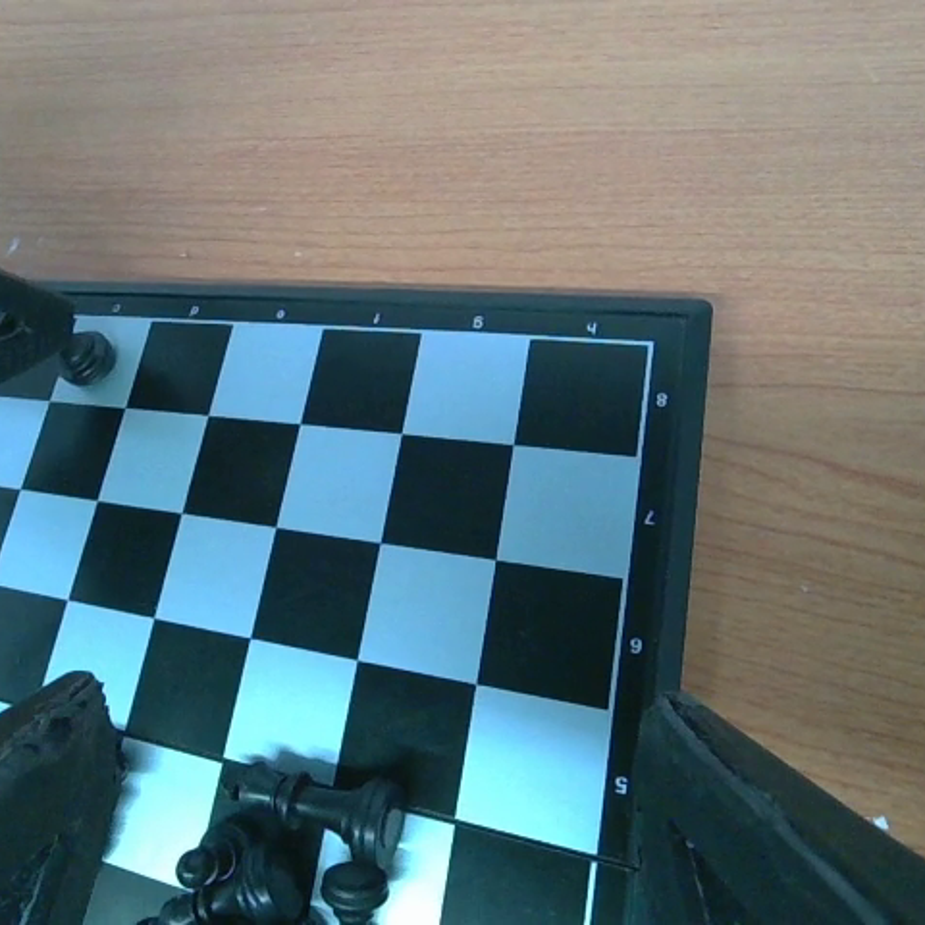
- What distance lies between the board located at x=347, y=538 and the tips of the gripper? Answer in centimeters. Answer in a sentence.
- The gap from the gripper tips to the board located at x=347, y=538 is around 11.4cm.
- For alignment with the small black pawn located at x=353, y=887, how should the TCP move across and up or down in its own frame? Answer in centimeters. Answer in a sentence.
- The in-plane displacement from the gripper axis to the small black pawn located at x=353, y=887 amounts to 0.6cm left and 9.1cm down.
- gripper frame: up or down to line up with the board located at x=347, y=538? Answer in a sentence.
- To aim directly at the board located at x=347, y=538, the end effector must shift, in its own frame, down.
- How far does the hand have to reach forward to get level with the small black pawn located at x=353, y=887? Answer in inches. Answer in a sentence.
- The approach depth from the fingertips to the small black pawn located at x=353, y=887 is about 1.4in.
